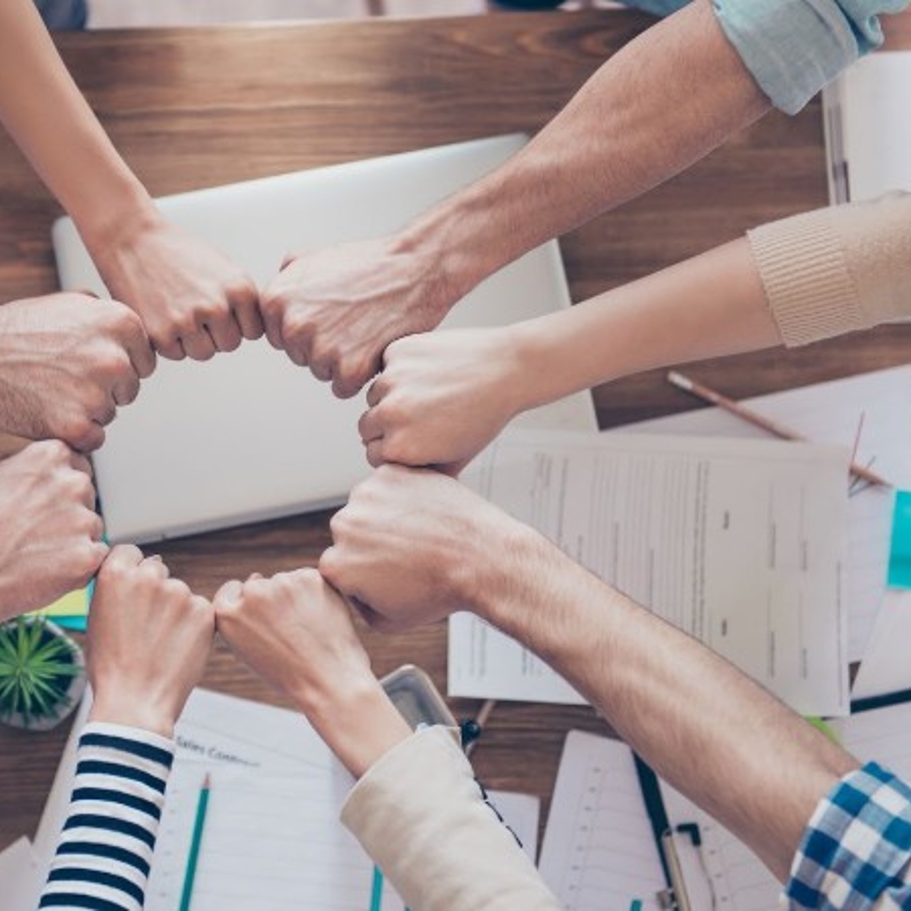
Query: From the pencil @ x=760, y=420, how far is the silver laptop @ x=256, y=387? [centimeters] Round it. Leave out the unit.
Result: 35
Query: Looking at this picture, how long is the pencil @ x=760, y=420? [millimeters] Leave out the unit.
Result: 174
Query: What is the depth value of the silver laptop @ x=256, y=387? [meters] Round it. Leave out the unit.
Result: 1.28
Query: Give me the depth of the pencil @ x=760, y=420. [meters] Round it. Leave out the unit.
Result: 1.30
